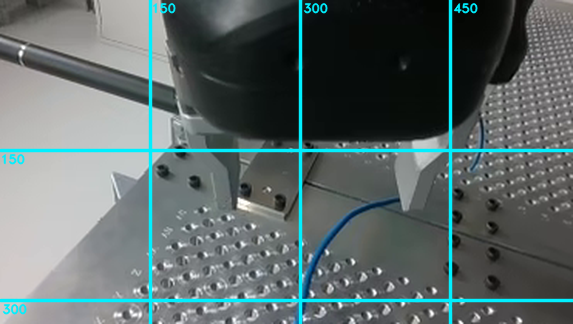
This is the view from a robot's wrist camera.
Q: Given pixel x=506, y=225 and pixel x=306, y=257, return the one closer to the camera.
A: Pixel x=306, y=257.
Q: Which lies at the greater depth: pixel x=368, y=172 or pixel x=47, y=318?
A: Pixel x=368, y=172.
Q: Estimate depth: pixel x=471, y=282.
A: About 343 millimeters.
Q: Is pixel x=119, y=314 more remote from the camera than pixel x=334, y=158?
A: No.
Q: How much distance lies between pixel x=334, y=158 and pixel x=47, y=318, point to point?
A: About 265 millimeters.
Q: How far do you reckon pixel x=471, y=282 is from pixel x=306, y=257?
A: About 123 millimeters.
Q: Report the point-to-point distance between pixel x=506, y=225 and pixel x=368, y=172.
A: About 124 millimeters.
